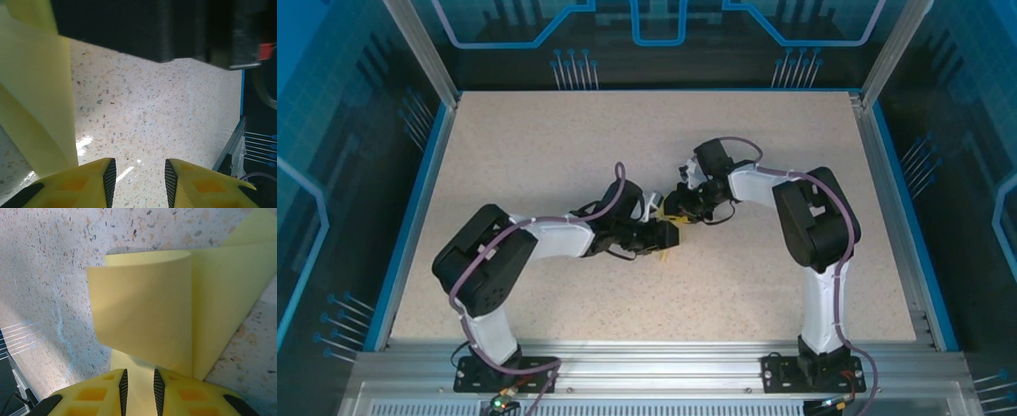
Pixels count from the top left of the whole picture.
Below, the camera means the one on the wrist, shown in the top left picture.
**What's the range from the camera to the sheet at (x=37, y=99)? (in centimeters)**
It's 9.2cm away.

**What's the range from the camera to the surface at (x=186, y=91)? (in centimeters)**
It's 22.8cm away.

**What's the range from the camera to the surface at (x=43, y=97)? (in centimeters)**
It's 9.4cm away.

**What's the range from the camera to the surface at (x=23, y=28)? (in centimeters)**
It's 8.4cm away.

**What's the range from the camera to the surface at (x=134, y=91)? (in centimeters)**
It's 15.0cm away.

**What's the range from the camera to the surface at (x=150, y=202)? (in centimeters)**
It's 18.9cm away.

